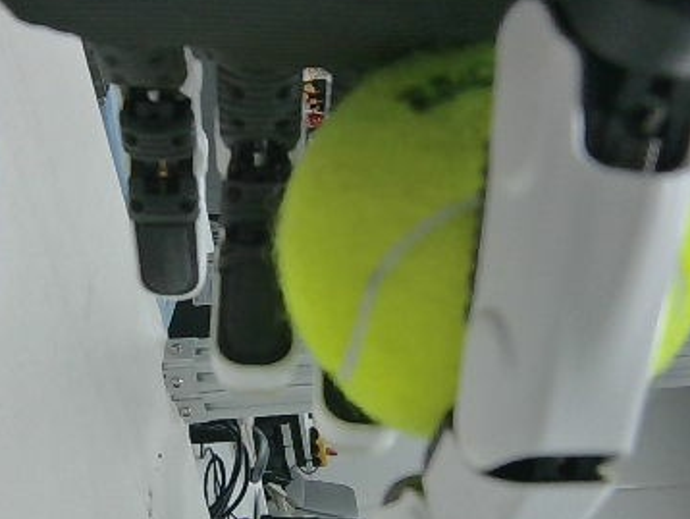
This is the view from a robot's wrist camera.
In this picture, how far from the camera is the ball located at (405, 267) in mm? Return JSON. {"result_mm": 98}
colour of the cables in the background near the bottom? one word black
More than 80 mm between the camera and pixel (159, 269)? Return JSON. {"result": true}
If I drew a straight line from pixel (552, 425) to the ball located at (405, 267), how long would it be in mm? Return JSON. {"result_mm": 24}
Say the depth of pixel (403, 35). I need it in mm. Return JSON. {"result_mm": 95}
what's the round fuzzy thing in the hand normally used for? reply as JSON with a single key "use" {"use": "playing tennis"}
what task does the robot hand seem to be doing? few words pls gripping a ball
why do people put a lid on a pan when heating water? It keeps the heat in so the water boils faster.
